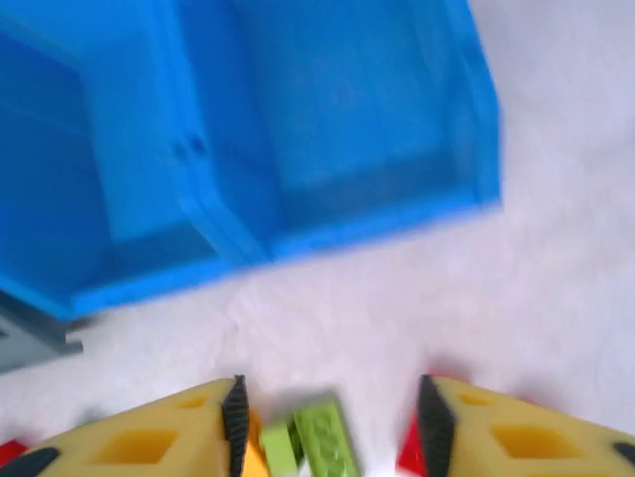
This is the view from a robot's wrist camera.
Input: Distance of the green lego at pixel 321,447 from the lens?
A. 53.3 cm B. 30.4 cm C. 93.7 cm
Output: B.
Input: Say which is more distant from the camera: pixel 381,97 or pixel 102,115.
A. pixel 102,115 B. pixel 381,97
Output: A.
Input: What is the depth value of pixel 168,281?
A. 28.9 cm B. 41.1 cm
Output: A.
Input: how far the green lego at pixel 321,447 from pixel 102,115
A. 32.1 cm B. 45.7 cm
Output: A.
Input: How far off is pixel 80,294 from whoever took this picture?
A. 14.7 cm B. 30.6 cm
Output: B.
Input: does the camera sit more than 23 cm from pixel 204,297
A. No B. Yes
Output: B.
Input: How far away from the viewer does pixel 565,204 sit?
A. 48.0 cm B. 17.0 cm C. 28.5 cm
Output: C.
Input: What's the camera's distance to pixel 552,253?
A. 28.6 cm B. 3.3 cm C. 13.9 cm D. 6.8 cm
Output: A.
